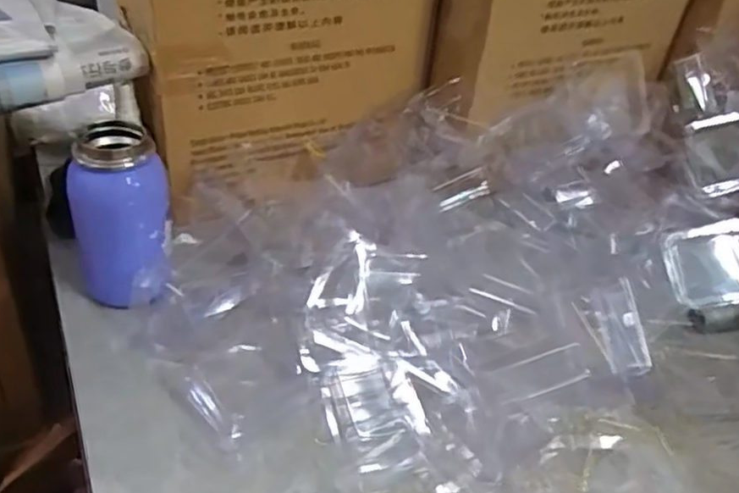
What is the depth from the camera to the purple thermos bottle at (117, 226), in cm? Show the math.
Edge pixels: (107, 121), (140, 304)
Actual size across the view: about 14.9 cm
Size in the image = sqrt((140 - 107)^2 + (304 - 121)^2) = 186 px
Focal length: about 660 px
Distance = focal length * actual size / size in the image = 660 * 14.9 / 186 = 52.9 cm
